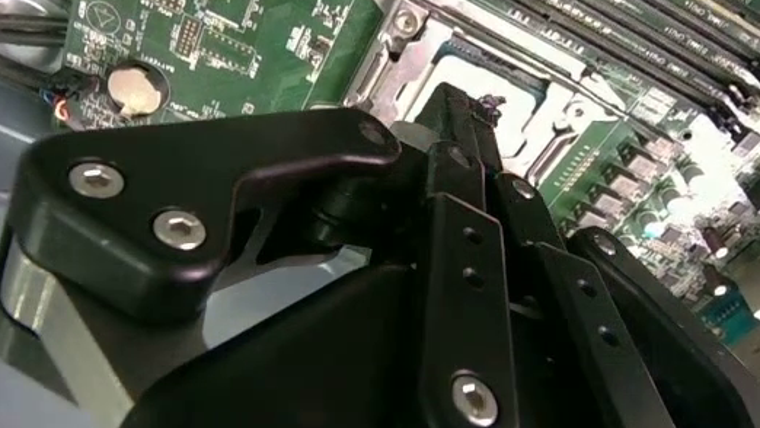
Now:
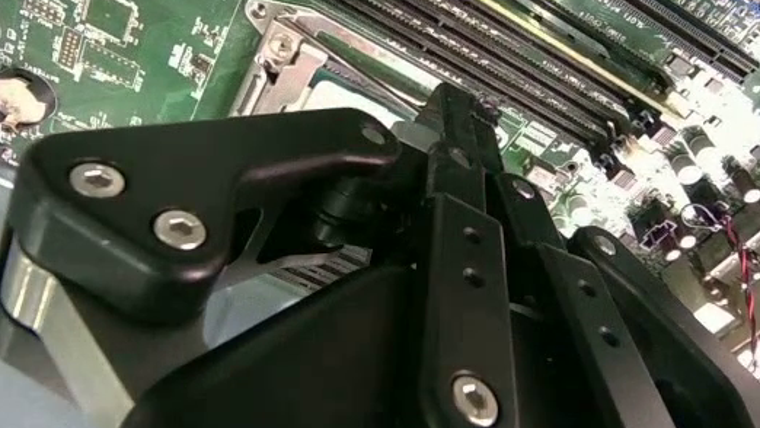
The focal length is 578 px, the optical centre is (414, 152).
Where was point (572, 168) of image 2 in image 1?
[688, 136]
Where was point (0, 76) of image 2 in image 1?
[118, 67]
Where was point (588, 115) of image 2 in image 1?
[710, 80]
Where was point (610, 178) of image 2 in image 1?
[738, 141]
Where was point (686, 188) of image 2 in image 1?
out of view
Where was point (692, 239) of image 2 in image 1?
out of view
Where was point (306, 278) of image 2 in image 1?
hidden
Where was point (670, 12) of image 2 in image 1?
out of view
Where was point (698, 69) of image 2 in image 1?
out of view
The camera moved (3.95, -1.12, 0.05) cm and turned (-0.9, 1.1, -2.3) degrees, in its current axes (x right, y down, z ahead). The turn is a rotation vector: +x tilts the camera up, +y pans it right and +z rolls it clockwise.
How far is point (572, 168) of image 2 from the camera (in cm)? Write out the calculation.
Match in image 1: (688, 136)
Lens distortion: small
Without the rotation = (688, 136) rotated by (0.9, -1.1, 2.3) degrees = (675, 138)
Parallax in x = 675 - 572 = 103 px
Pixels from centre = 675 - 414 = 261 px
Depth = (focal length * move right - pixels from centre * move ahead) / parallax = (578 * 3.95 - 261 * 0.05) / 103 = (2283.1 - 13.05) / 103 = 2270.05 / 103 = 22.0 cm
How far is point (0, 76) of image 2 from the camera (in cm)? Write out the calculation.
Match in image 1: (118, 67)
Lens distortion: small
Without the rotation = (118, 67) rotated by (0.9, -1.1, 2.3) degrees = (107, 45)
Parallax in x = 107 - 0 = 107 px
Pixels from centre = 107 - 414 = -307 px
Depth = (focal length * move right - pixels from centre * move ahead) / parallax = (578 * 3.95 - (-307) * 0.05) / 107 = (2283.1 - (-15.35)) / 107 = 2298.45 / 107 = 21.5 cm
